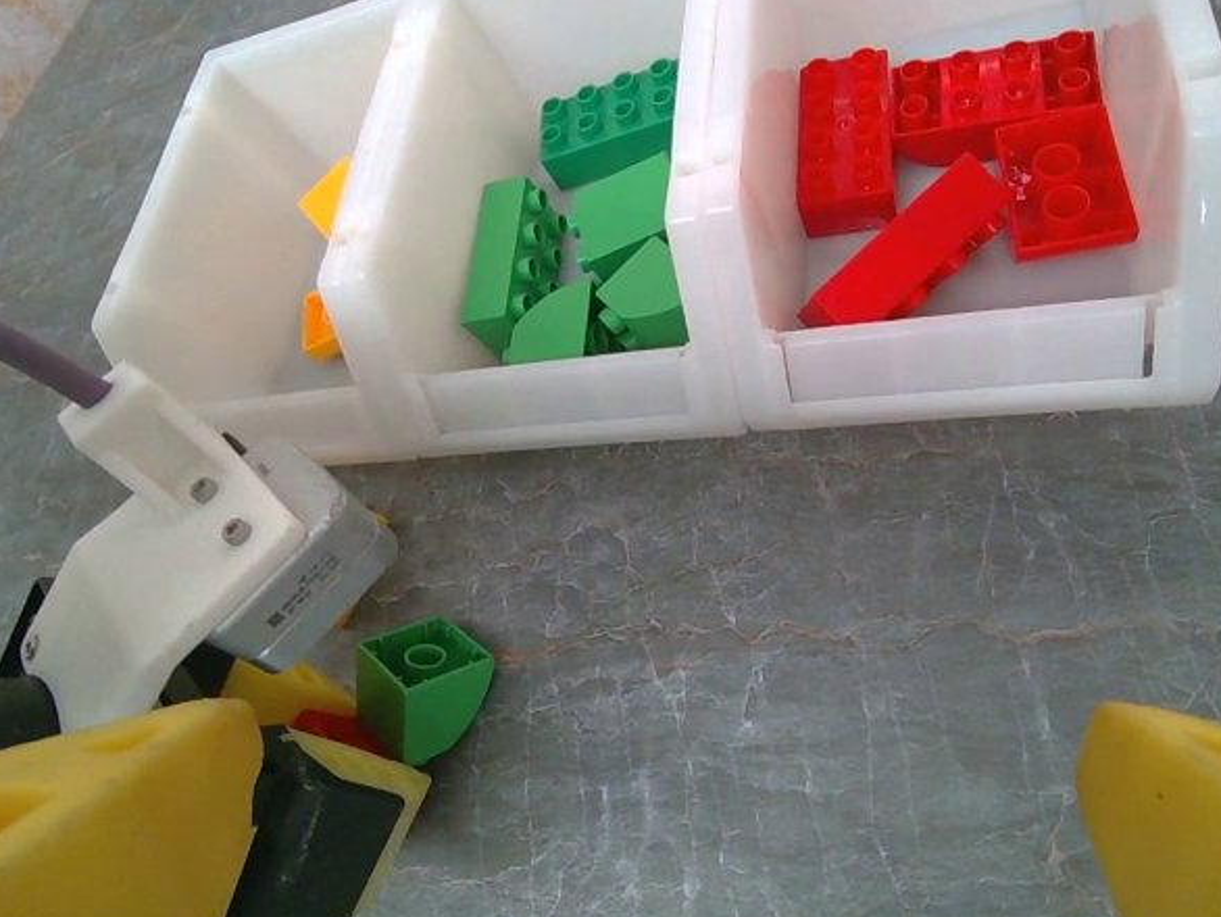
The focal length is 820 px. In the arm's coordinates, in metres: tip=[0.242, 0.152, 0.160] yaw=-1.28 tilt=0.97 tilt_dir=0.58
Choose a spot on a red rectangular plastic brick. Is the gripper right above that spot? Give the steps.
Red rectangular plastic brick: pixel (890, 280)
Where the gripper would land: (884, 796)
Offset right in the picture ~ 0.023 m
Offset up in the picture ~ 0.134 m
Picture right, in the arm's axes = (cos(yaw), sin(yaw)) = (cos(-1.28), sin(-1.28)) = (0.287, -0.958)
Picture up, in the arm's axes = (-sin(yaw), cos(yaw)) = (0.958, 0.287)
Move = offset right * picture right + offset up * picture up = 0.023 * (0.287, -0.958) + 0.134 * (0.958, 0.287) = (0.135, 0.016) m
Goal = tip + move = (0.242, 0.152) + (0.135, 0.016) = (0.377, 0.168) m
Length of the move = sqrt(0.135**2 + 0.016**2) = 0.136 m
Lined up (within 0.02 m)? 0.136 >= 0.02, so no
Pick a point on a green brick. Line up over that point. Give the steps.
Green brick: pixel (519, 234)
Where the gripper would land: (884, 796)
Offset right in the picture ~ -0.103 m
Offset up in the picture ~ 0.189 m
Picture right, in the arm's axes = (cos(yaw), sin(yaw)) = (cos(-1.28), sin(-1.28)) = (0.287, -0.958)
Picture up, in the arm's axes = (-sin(yaw), cos(yaw)) = (0.958, 0.287)
Move = offset right * picture right + offset up * picture up = -0.103 * (0.287, -0.958) + 0.189 * (0.958, 0.287) = (0.152, 0.153) m
Goal = tip + move = (0.242, 0.152) + (0.152, 0.153) = (0.394, 0.305) m
Length of the move = sqrt(0.152**2 + 0.153**2) = 0.216 m
Lined up before the move (within 0.02 m)? 0.216 >= 0.02, so no
